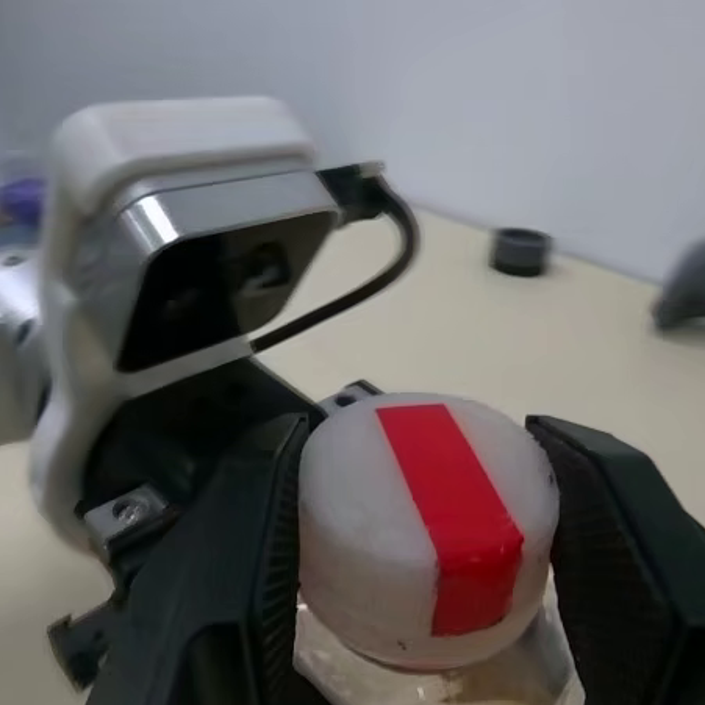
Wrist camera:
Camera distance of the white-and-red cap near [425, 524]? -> Its depth is about 7.7 cm.
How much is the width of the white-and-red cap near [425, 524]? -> The white-and-red cap near [425, 524]: about 3.3 cm.
